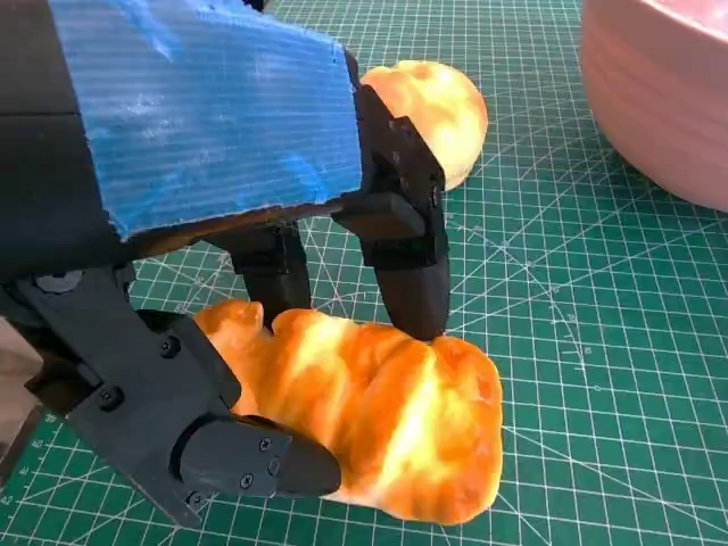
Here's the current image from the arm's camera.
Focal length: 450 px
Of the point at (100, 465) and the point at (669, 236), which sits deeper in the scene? the point at (669, 236)
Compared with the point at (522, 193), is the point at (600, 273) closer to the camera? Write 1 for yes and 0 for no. 1
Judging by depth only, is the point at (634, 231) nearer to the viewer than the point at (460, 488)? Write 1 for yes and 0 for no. 0
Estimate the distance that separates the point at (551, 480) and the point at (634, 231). 13.3cm
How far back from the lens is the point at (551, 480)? 15.6cm
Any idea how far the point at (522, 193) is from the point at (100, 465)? 22.8cm
